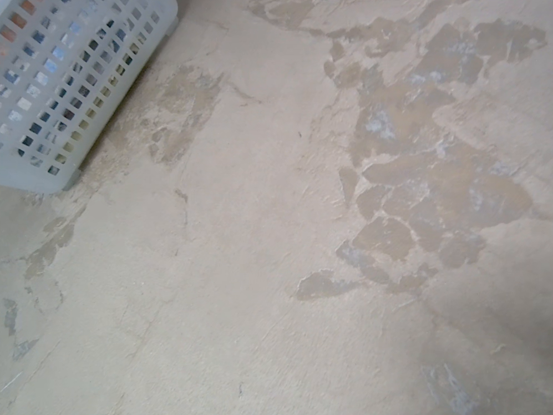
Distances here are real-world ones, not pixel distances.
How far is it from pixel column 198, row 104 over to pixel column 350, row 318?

About 20.8 cm, straight-line.

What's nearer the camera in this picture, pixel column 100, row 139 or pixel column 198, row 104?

Pixel column 198, row 104 is closer.

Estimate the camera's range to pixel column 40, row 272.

I'd estimate 33.9 cm.

